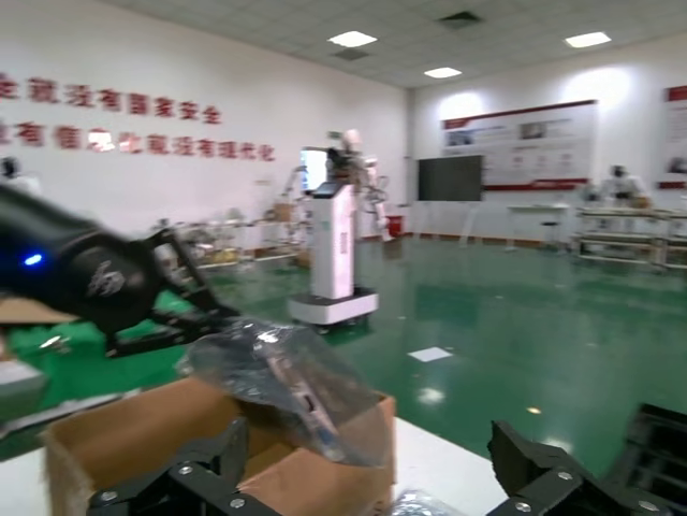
- Please tell me the depth of the spot at pixel 483,466 as seen from the camera. Measure in feet. Leave out the unit.
= 2.0
- Please tell me the depth of the spot at pixel 20,191 as seen from the camera. Measure in feet. Leave out the unit.
= 1.0
- Please tell me the depth of the spot at pixel 379,52 as seen from the camera. Measure in feet. Leave out the unit.
= 21.7
- Please tell me the depth of the spot at pixel 605,242 as seen from the camera. Measure in feet. Leave out the unit.
= 19.7
- Please tell me the depth of the spot at pixel 143,81 as seen from the camera. Measure in feet. Leave out the unit.
= 17.5
- Please tell me the depth of the spot at pixel 142,102 as seen from the camera. Measure in feet. Leave out the unit.
= 17.5
- depth from camera for the spot at pixel 609,323
Measure in feet. Leave out the unit.
= 12.1
- The spot at pixel 142,102 and the spot at pixel 605,242: distance? Measure in feet. Leave out the unit.
= 21.8
